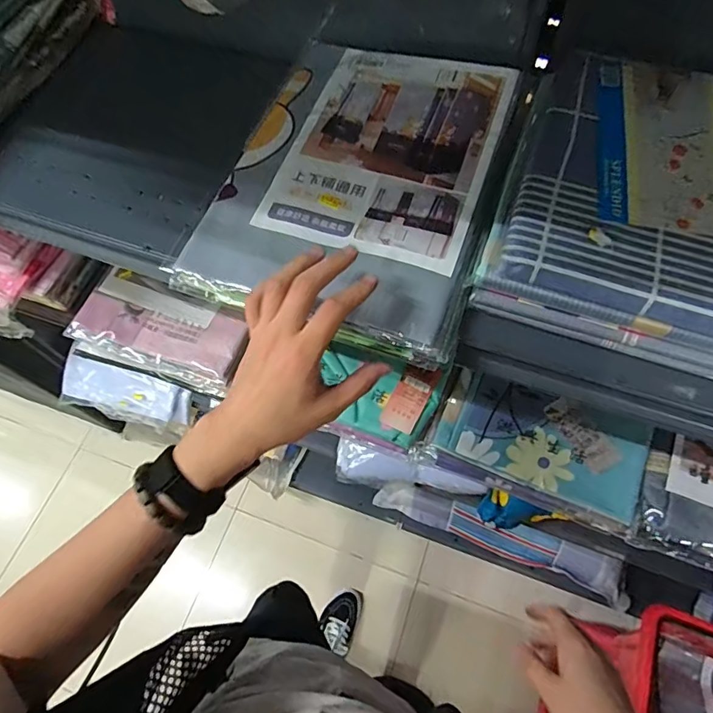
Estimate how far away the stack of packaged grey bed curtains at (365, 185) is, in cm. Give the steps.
Edges: (420, 56), (338, 342)
Physical span ≈ 31.7 cm
Span in the image = √((420 − 338)² + (342 − 56)²) = 298 px
Focal length ≈ 490 px
Distance = focal length × physical span ÷ span in the image = 490 × 31.7 ÷ 298 = 52.1 cm
